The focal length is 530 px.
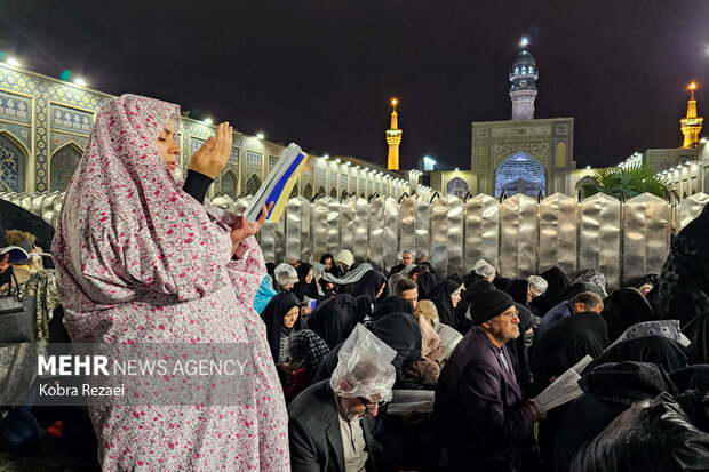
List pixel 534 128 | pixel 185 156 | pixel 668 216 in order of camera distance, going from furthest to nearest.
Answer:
pixel 534 128 > pixel 185 156 > pixel 668 216

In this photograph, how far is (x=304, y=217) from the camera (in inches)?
398

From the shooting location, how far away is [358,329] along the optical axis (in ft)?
8.21

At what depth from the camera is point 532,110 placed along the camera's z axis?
4838cm

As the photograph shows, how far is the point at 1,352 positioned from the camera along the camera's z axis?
259 cm

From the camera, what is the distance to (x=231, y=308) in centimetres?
147

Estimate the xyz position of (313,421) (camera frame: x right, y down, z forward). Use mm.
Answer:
(-175, 800, 2307)

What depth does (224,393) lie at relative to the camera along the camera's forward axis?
1.39 m

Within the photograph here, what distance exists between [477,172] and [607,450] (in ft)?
117

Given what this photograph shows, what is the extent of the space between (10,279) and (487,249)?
7293mm

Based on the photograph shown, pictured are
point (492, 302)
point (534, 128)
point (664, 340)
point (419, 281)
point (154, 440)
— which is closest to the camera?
point (154, 440)

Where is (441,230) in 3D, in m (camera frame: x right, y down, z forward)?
(1.53, -0.10, 9.35)

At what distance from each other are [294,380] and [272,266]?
17.7 feet

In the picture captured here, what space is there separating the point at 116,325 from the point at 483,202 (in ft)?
27.2

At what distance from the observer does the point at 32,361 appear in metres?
2.89

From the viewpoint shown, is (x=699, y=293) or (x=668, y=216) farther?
(x=668, y=216)

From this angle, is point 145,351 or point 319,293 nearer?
point 145,351

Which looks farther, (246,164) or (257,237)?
(246,164)

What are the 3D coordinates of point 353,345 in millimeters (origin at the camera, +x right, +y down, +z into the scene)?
(-3, 497, 2416)

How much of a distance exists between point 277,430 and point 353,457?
1.13 m

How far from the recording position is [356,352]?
2.36 meters

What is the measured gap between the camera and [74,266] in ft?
4.38

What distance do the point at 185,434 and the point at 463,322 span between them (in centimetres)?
421
